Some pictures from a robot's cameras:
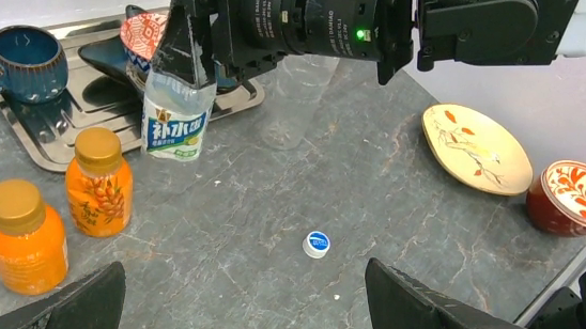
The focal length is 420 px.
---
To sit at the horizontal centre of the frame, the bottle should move right.
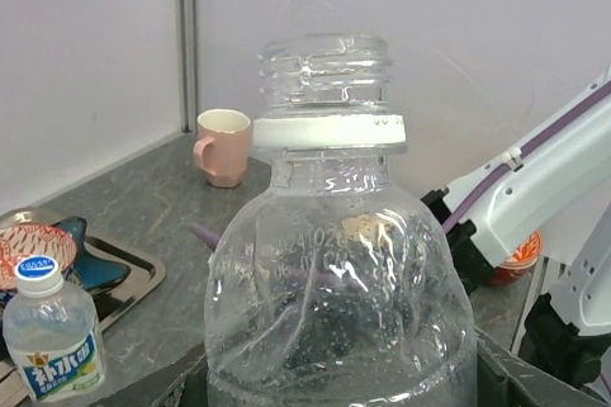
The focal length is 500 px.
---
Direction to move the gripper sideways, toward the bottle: left.
